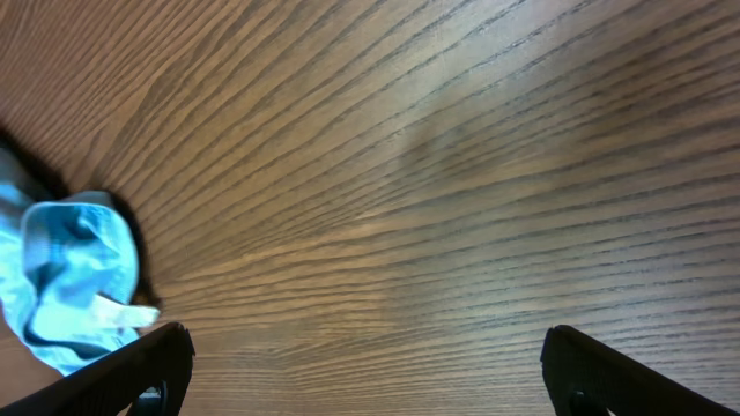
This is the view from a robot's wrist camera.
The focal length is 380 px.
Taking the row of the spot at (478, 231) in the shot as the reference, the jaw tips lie below it.
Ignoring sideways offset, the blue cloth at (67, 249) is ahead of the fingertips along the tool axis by 0.173 metres.
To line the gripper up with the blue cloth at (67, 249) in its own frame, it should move 0.231 metres left and 0.077 metres down.
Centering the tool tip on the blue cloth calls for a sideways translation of 0.231 metres left.
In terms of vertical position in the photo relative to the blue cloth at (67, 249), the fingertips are further down.
